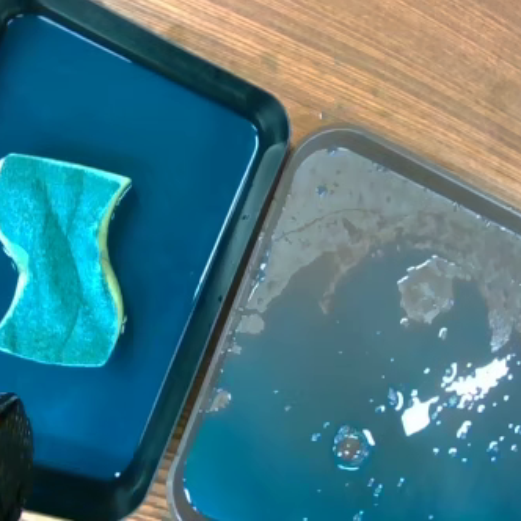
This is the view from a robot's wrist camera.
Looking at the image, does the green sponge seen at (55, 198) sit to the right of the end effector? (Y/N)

N

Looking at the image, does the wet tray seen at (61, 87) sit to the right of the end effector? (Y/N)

N

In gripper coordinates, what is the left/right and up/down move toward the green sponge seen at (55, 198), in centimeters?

left: 13 cm, down: 3 cm

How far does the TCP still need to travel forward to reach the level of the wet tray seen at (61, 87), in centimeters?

24 cm

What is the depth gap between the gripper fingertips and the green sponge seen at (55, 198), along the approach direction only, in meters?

0.19 m

